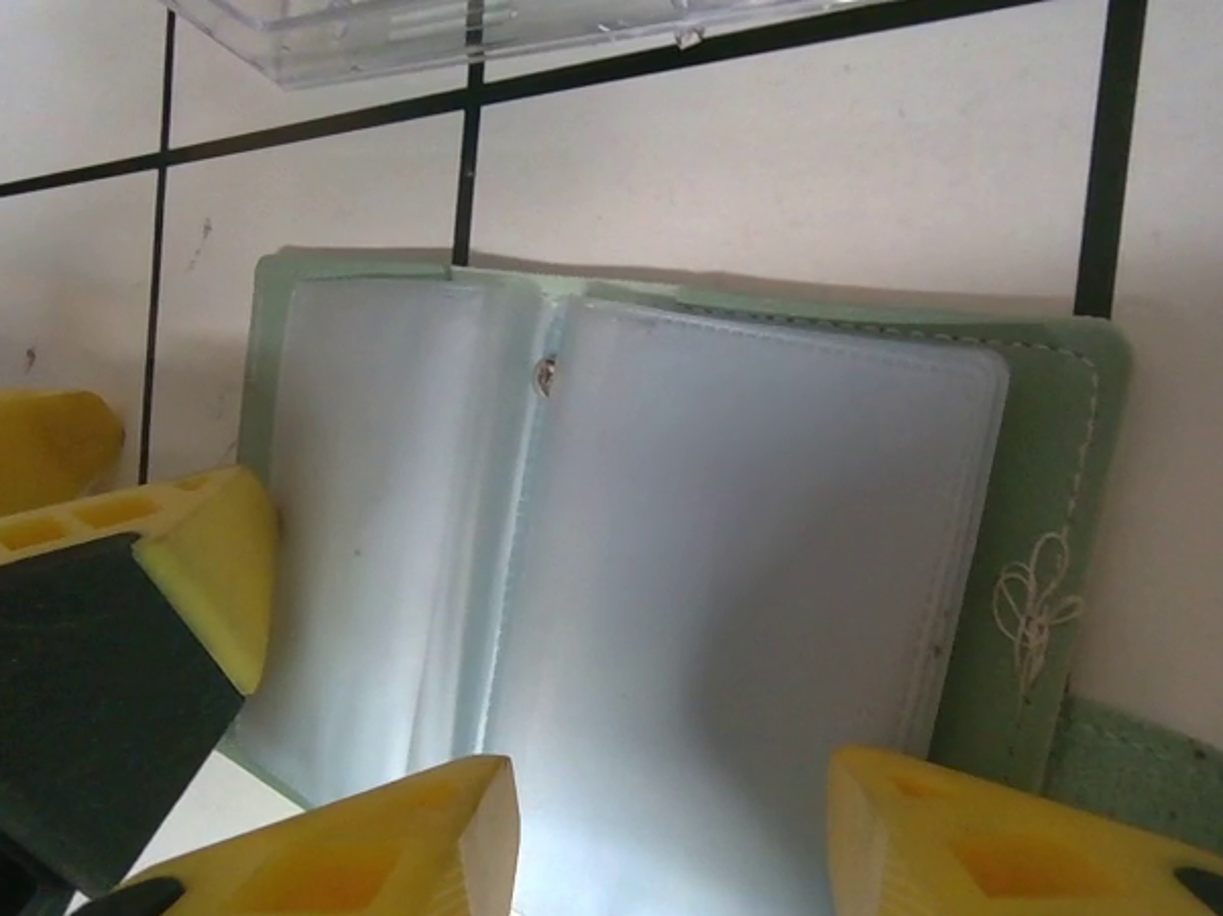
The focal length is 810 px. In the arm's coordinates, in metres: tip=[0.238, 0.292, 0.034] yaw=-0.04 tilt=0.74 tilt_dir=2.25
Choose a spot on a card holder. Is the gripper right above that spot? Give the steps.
Card holder: pixel (713, 570)
Going straight down, the gripper lands at: (731, 761)
Gap right in the picture ≈ -0.001 m
Gap up in the picture ≈ 0.026 m
Picture right, in the arm's axes = (cos(yaw), sin(yaw)) = (cos(-0.04), sin(-0.04)) = (0.999, -0.040)
Picture up, in the arm's axes = (-sin(yaw), cos(yaw)) = (0.040, 0.999)
Move = gap right × picture right + gap up × picture up = -0.001 × (0.999, -0.040) + 0.026 × (0.040, 0.999) = (0.000, 0.026) m
Target = tip + move = (0.238, 0.292) + (0.000, 0.026) = (0.238, 0.318) m
Length of the move = √(0.000² + 0.026²) = 0.026 m
Lined up (within 0.02 m)? 0.026 ≥ 0.02, so no
